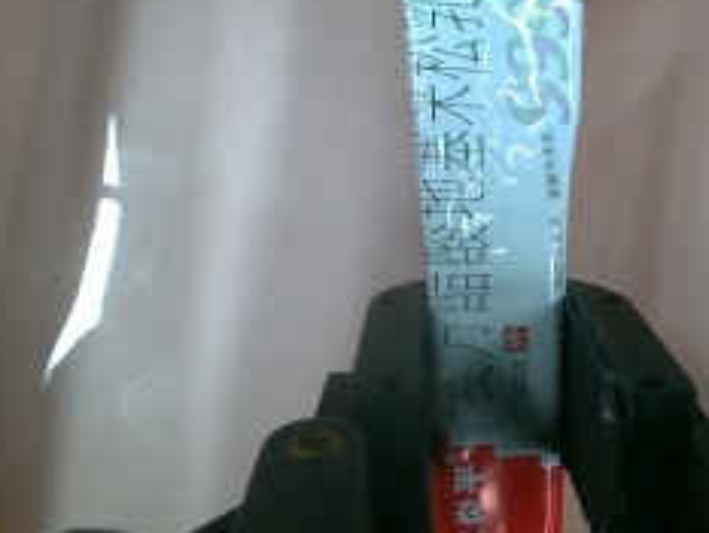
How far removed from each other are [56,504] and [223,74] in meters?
0.133

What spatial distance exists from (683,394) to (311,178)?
5.73 inches

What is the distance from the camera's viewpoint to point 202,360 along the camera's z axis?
0.201 m

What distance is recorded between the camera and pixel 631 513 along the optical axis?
0.073 metres

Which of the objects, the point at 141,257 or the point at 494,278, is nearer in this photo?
the point at 494,278

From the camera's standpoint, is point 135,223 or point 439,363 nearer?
point 439,363

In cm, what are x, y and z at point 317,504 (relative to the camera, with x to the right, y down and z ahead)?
(-0.3, 2.2, 6.2)

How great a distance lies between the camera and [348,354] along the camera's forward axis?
0.673 feet

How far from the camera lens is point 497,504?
0.314 feet

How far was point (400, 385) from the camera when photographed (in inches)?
3.06

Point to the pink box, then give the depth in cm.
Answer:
(165,159), 19.6 cm

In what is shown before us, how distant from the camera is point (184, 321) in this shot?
19.9 centimetres

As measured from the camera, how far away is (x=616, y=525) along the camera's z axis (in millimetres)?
73

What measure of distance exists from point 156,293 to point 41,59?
0.229 feet

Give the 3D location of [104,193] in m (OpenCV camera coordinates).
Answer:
(-0.069, -0.020, 0.194)

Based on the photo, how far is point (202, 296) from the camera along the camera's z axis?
7.86 inches

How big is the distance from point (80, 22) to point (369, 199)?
92 millimetres

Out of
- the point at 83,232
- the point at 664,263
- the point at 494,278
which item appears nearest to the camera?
the point at 494,278
